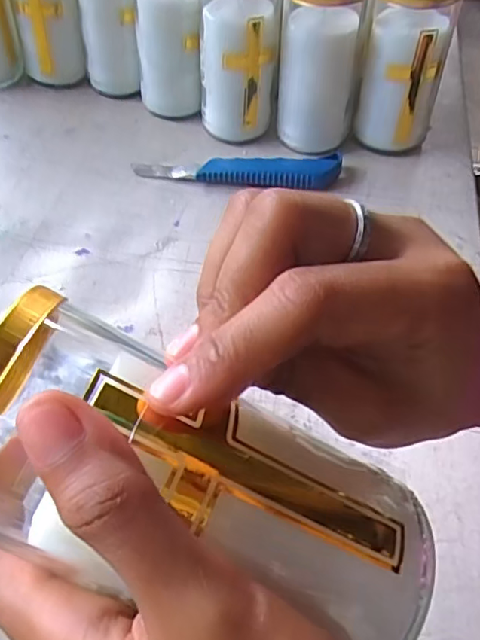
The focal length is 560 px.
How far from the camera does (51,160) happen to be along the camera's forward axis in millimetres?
484

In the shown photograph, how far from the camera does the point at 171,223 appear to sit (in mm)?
448

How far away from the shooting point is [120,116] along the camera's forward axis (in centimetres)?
54.7

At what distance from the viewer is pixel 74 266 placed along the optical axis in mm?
411

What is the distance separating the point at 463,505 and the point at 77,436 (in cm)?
24.6

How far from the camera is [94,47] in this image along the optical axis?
52.9 centimetres

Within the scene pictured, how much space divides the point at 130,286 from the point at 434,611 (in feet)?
0.891

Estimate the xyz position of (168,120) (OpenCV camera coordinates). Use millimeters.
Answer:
(-71, -197, 544)

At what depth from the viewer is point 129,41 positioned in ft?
1.683

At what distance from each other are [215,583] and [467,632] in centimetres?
19.9

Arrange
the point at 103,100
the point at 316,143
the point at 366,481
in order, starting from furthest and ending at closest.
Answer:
the point at 103,100 → the point at 316,143 → the point at 366,481

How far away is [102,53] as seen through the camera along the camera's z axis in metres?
0.531

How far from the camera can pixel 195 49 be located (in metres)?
0.490

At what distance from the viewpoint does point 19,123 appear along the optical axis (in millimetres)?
520

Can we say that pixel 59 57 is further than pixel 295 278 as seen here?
Yes

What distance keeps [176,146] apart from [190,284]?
0.178m

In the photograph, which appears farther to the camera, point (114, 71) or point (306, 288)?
point (114, 71)

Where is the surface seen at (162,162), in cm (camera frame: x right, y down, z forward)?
(-7.0, -14.3, 49.9)

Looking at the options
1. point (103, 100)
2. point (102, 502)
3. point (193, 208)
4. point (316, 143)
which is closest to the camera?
point (102, 502)

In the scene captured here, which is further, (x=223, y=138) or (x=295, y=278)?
(x=223, y=138)

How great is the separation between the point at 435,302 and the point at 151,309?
26.8 cm

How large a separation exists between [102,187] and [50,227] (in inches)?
2.39

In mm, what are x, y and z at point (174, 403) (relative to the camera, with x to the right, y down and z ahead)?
(-16, 20, 137)
